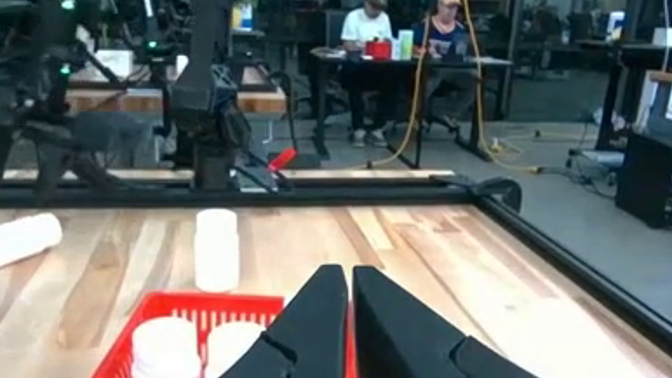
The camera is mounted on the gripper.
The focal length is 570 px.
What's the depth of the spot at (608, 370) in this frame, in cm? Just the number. 43.3
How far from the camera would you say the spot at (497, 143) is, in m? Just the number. 4.532
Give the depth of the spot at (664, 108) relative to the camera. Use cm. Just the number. 356.8
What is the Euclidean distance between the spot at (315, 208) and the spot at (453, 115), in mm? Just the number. 3719
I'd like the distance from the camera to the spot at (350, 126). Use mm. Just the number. 4035
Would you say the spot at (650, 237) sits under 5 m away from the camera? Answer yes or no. yes
